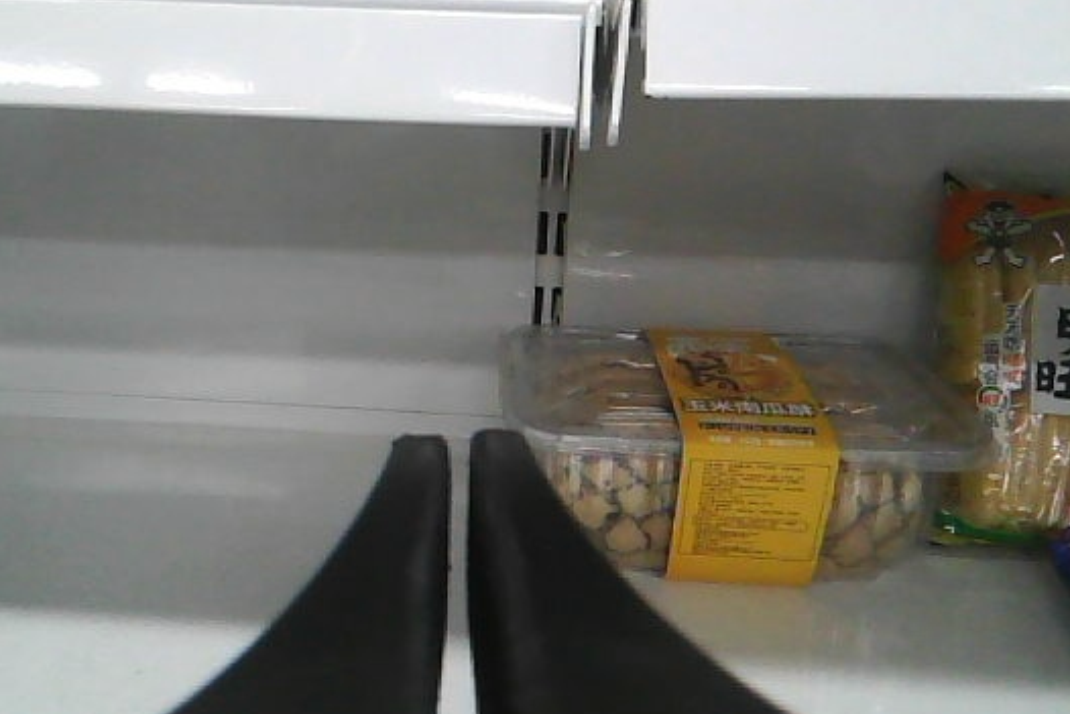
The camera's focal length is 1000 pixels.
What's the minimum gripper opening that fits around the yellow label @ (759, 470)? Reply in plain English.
It measures about 7.2 cm.
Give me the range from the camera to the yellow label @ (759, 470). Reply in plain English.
47.7 cm, roughly.
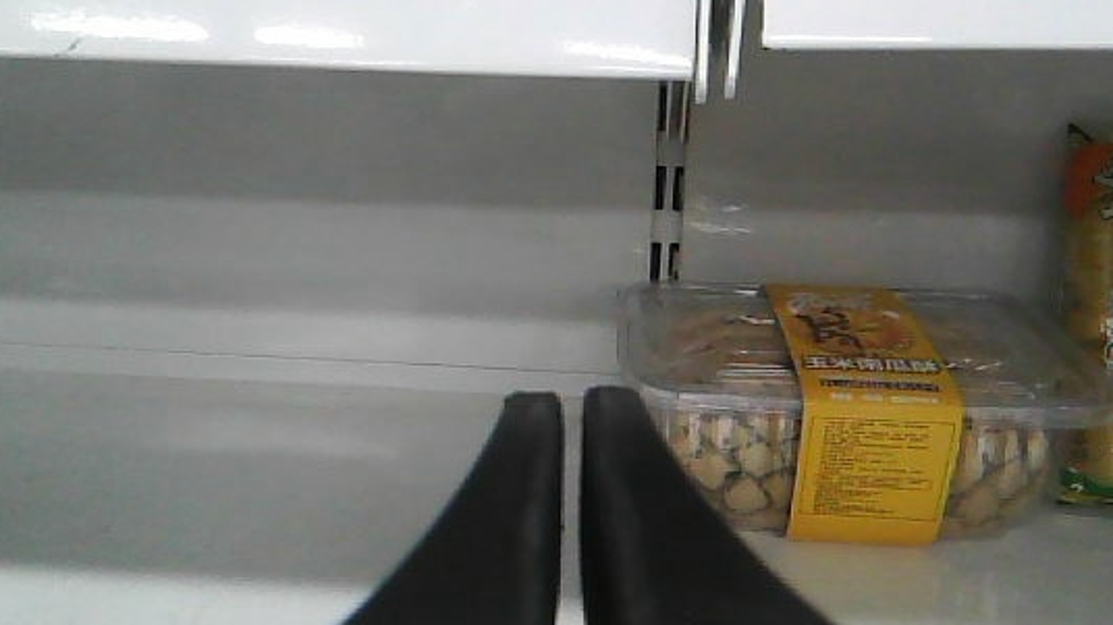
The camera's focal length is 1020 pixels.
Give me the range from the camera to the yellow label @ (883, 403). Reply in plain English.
47.4 cm, roughly.
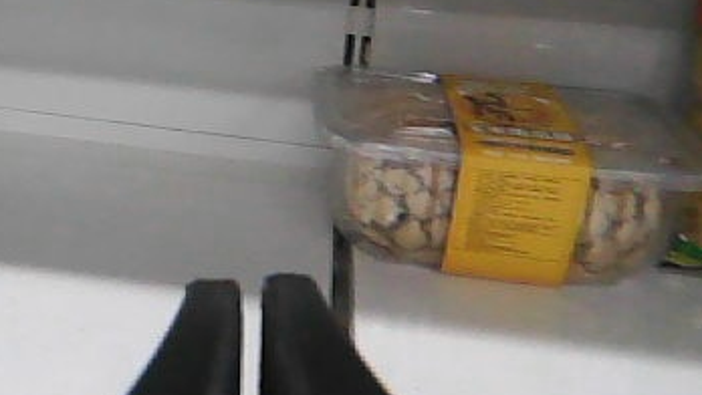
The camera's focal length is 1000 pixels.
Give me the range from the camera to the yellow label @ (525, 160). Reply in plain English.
56.9 cm, roughly.
